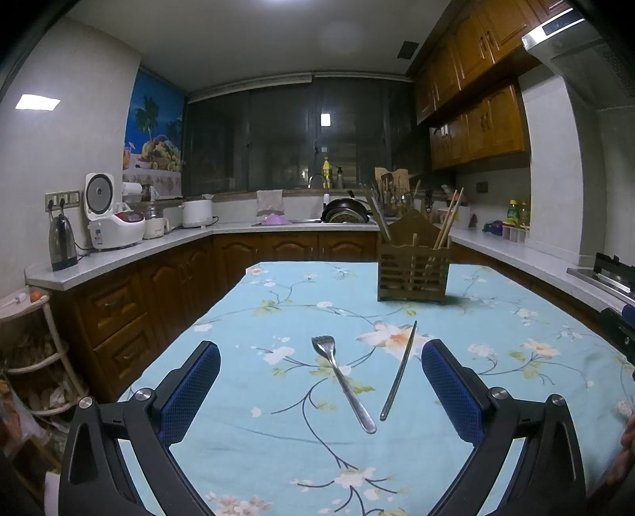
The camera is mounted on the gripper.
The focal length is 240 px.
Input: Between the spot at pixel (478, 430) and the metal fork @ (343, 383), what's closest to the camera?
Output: The spot at pixel (478, 430).
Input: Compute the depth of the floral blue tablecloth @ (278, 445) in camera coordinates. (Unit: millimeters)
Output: 195mm.
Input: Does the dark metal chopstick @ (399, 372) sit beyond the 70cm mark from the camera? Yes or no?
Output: No.
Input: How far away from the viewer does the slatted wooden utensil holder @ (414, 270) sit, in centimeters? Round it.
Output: 48cm.
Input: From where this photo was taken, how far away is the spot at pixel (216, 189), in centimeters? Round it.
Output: 209cm.
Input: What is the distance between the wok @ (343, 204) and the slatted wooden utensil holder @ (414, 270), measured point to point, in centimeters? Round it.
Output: 130cm.
